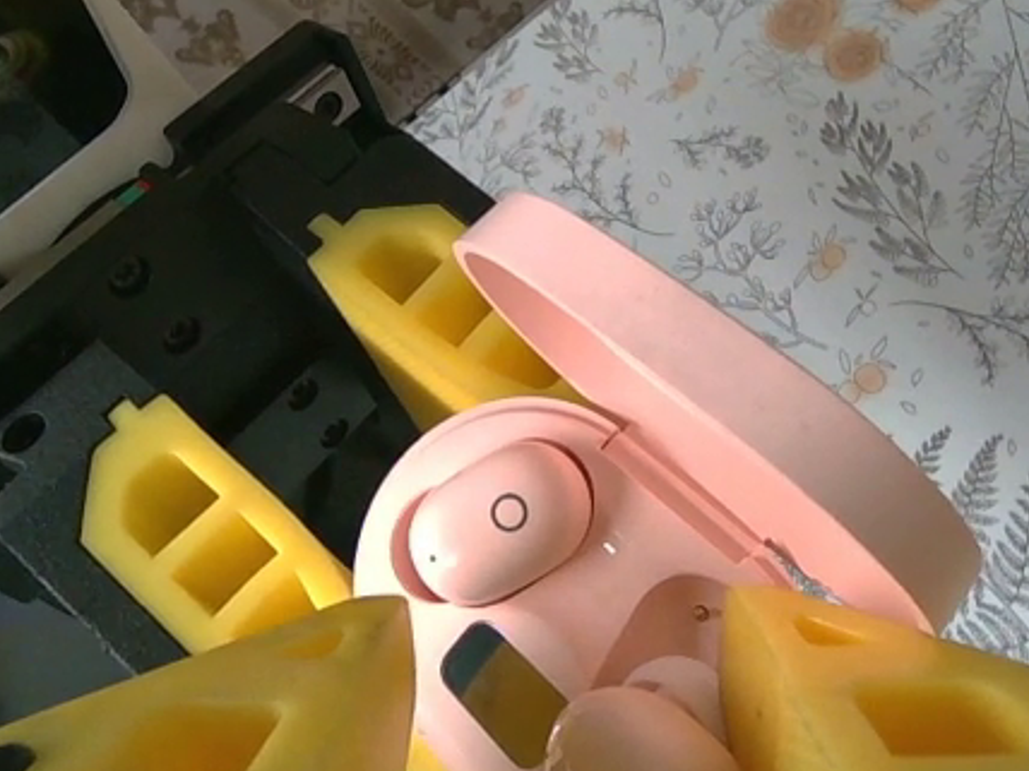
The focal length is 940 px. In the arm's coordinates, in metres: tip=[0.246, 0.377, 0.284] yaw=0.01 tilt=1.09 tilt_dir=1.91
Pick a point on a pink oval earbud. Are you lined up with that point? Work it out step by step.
Pink oval earbud: pixel (508, 517)
Where the gripper would land, going straight down: (603, 645)
Gap right in the picture: about -0.007 m
Gap up in the picture: about 0.013 m
Picture right, in the arm's axes = (cos(yaw), sin(yaw)) = (cos(0.01), sin(0.01)) = (1.000, 0.010)
Picture up, in the arm's axes = (-sin(yaw), cos(yaw)) = (-0.010, 1.000)
Move = gap right * picture right + gap up * picture up = -0.007 * (1.000, 0.010) + 0.013 * (-0.010, 1.000) = (-0.007, 0.013) m
New position = tip + move = (0.246, 0.377) + (-0.007, 0.013) = (0.239, 0.390) m
Distance to move = sqrt((-0.007)^2 + 0.013^2) = 0.015 m
Lined up (within 0.02 m)? 0.015 < 0.02, so yes
